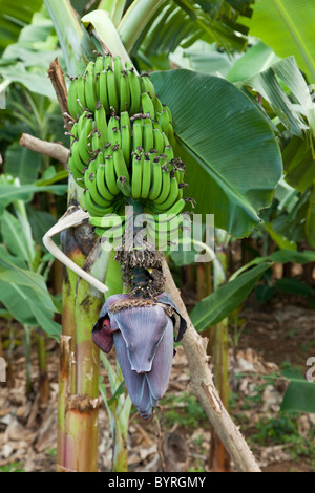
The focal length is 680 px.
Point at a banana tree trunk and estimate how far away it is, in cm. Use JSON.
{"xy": [80, 355], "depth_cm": 233.9}
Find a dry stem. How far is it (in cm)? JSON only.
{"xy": [209, 388], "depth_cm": 243.9}
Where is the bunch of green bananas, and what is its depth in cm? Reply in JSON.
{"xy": [123, 143], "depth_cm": 187.1}
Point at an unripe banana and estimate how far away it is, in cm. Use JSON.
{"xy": [126, 136], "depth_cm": 186.4}
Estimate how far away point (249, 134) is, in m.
2.137
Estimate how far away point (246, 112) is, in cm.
214.0
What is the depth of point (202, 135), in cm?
218.9
